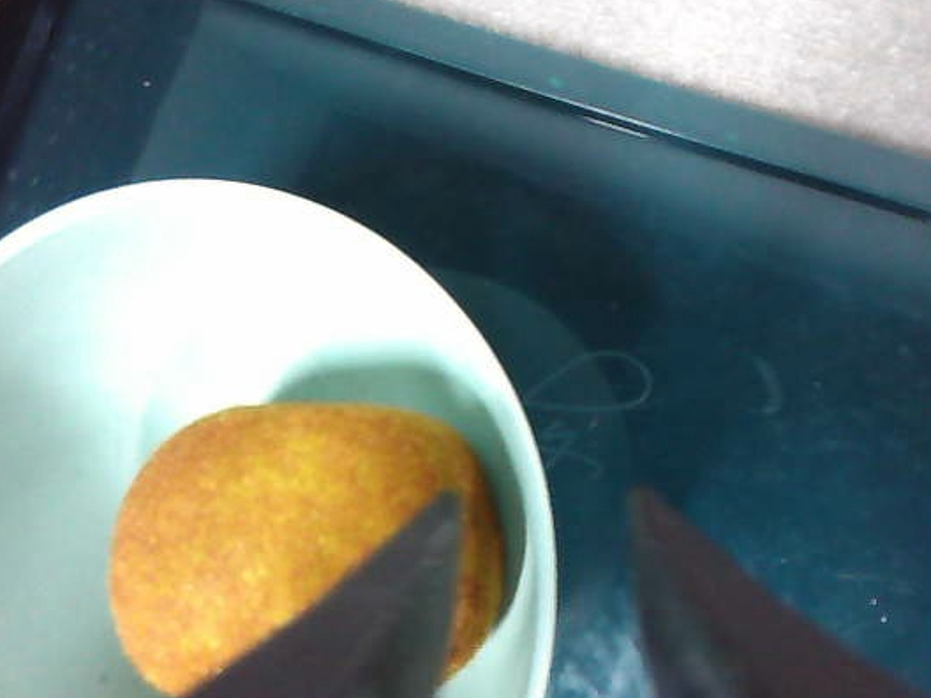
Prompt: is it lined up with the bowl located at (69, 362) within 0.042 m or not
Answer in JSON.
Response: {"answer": false}

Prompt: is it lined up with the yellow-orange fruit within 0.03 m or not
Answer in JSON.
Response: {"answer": false}

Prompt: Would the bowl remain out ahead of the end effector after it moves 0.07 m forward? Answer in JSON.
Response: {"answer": false}

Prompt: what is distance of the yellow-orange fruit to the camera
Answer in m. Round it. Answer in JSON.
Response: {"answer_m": 0.13}

